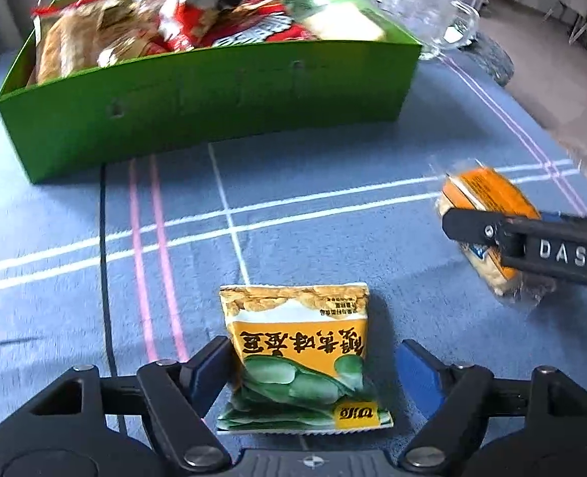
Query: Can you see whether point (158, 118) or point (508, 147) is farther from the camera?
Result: point (508, 147)
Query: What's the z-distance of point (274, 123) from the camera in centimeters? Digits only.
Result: 24.3
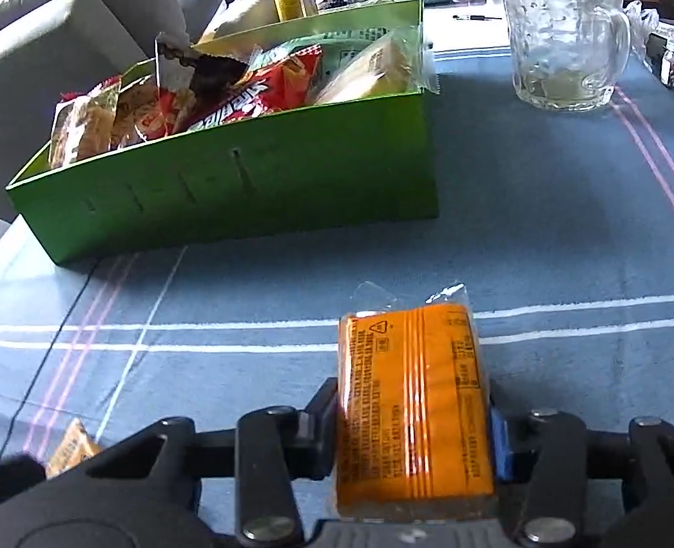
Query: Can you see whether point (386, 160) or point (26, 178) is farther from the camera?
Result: point (26, 178)
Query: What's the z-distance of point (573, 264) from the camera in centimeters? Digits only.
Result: 19.0
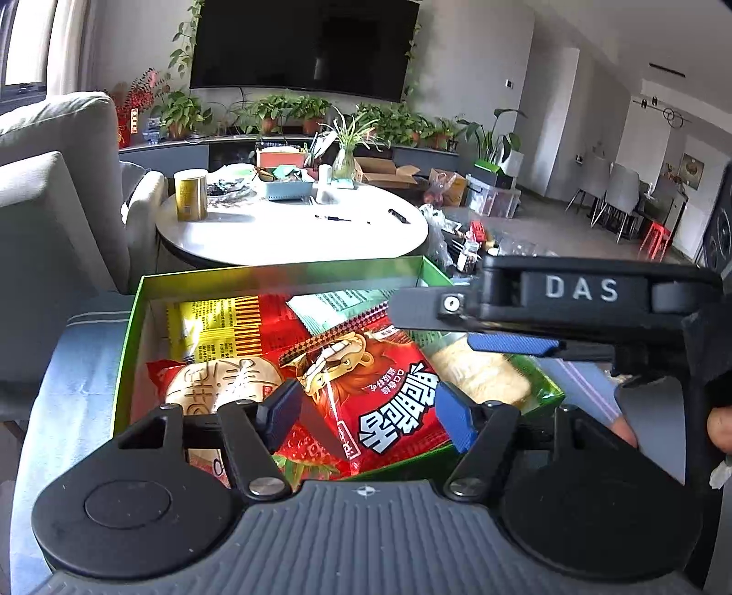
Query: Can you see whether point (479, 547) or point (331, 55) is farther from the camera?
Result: point (331, 55)
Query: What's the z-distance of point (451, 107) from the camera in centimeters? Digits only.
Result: 259.7
